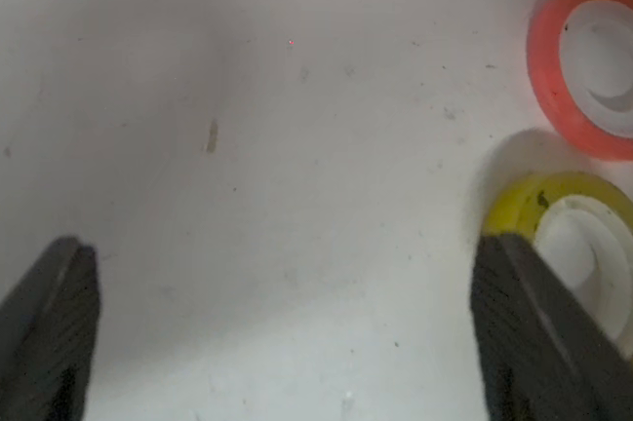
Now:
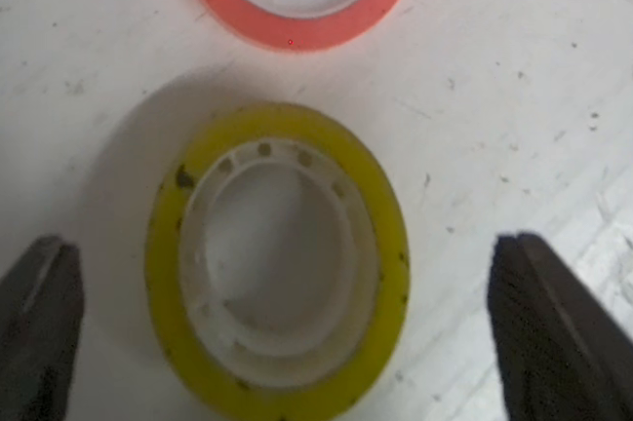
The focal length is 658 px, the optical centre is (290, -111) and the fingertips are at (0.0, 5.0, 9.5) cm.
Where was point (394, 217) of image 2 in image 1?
out of view
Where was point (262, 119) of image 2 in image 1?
[591, 185]
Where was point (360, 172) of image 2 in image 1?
out of view
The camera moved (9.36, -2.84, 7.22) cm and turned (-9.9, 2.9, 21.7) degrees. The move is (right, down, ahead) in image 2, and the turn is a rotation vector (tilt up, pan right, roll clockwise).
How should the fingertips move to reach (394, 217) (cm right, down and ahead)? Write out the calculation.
Match in image 1: out of view, so can't triangulate
Estimated depth ≈ 11.5 cm
Right of the camera ≈ 1.8 cm
Down from the camera ≈ 5.4 cm
From the fingertips = (right, down, depth) - fingertips = (1.8, 5.4, 11.5) - (0.0, 5.0, 9.5) = (1.8, 0.4, 2.0) cm
Between the fingers? no
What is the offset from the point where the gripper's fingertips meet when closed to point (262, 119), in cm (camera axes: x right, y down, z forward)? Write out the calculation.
Match in image 1: (591, 185)
Lens distortion: small
Corrected for the turn = (591, 185) rotated by (9.9, -2.9, -21.7) degrees = (601, -60)
Disparity in x = 601 - 262 = 339 px
Pixels from centre = 601 - 290 = 311 px
Depth = (focal length × move right - pixels from centre × move ahead) / disparity = (658 × 9.36 - 311 × 7.22) / 339 = (6158.88 - 2245.42) / 339 = 3913.46 / 339 = 11.5 cm
Right of the camera ≈ -0.5 cm
Down from the camera ≈ 3.8 cm
From the fingertips = (right, down, depth) - fingertips = (-0.5, 3.8, 11.5) - (0.0, 5.0, 9.5) = (-0.5, -1.2, 2.0) cm
Between the fingers? no
